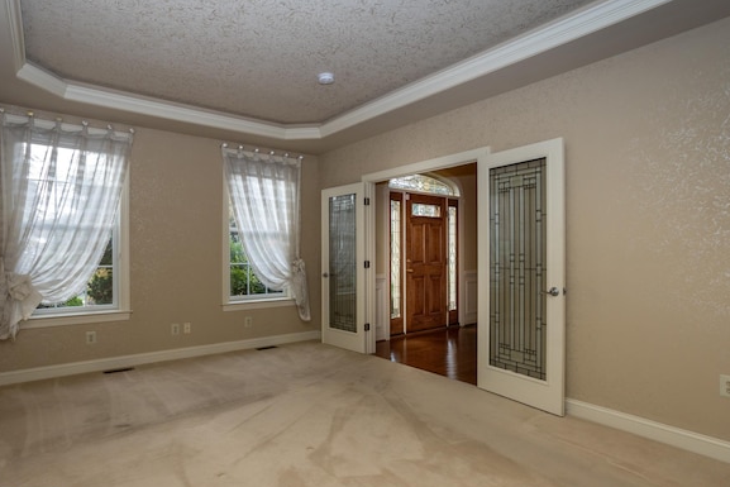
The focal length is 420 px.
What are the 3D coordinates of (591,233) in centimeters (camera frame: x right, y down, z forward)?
(172, -8, 313)

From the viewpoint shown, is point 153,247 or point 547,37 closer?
point 547,37

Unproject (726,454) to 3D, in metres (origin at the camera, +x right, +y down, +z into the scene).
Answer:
(2.19, 1.28, 2.47)

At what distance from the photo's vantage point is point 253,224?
5.51m

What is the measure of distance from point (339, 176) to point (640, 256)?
383 cm

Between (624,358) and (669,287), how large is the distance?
1.95ft

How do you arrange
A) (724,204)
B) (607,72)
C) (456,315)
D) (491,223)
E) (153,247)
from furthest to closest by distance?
(456,315) > (153,247) > (491,223) > (607,72) > (724,204)

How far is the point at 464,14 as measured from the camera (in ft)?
9.36

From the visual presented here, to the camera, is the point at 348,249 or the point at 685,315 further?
the point at 348,249

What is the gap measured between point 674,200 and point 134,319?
5.17 meters

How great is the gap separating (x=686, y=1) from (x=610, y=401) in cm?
262

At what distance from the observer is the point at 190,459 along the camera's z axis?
2.56 m

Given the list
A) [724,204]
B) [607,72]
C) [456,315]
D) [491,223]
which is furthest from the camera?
[456,315]

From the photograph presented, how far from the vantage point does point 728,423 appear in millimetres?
2489

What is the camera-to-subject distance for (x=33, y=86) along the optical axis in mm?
3664

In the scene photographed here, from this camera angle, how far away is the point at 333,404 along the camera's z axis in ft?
11.3

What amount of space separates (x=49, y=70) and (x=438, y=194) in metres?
5.22

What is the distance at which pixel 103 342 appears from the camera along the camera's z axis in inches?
180

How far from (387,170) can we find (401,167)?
0.25 metres

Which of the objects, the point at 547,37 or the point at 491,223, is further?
the point at 491,223

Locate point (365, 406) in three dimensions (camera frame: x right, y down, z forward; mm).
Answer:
(2, 1330, 3395)

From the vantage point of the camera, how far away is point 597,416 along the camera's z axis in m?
3.04

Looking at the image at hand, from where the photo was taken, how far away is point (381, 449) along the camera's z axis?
266cm
